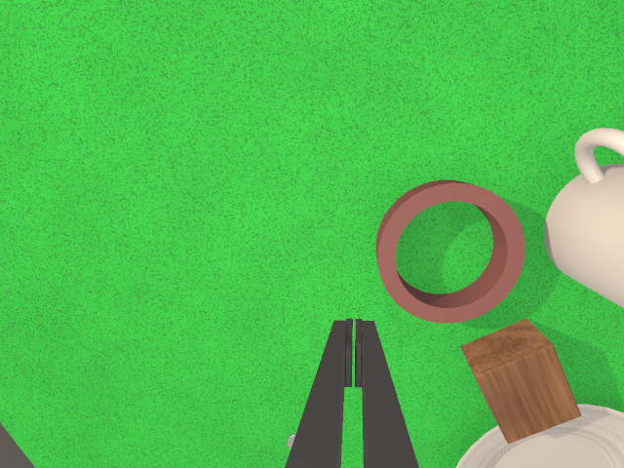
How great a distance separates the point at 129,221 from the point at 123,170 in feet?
0.12

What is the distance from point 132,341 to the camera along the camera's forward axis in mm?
291

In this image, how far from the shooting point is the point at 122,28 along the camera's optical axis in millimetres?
233

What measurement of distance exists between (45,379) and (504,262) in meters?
0.38

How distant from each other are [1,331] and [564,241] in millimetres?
434

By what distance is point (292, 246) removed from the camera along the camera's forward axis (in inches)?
10.01

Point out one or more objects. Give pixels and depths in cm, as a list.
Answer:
- block (521, 380): 21.5 cm

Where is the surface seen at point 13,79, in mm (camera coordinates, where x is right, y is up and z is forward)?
(-198, 104, 251)

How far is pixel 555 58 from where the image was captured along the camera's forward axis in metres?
0.20

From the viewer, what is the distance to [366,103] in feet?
0.73

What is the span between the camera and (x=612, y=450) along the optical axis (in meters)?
0.26

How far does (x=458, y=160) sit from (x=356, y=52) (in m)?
0.10

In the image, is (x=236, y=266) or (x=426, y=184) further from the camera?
(x=236, y=266)

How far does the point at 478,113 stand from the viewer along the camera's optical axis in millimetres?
215

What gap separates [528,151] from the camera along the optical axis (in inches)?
8.49

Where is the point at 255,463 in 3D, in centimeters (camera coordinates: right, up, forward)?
(-4.8, -20.6, 30.8)

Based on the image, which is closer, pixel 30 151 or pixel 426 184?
pixel 426 184
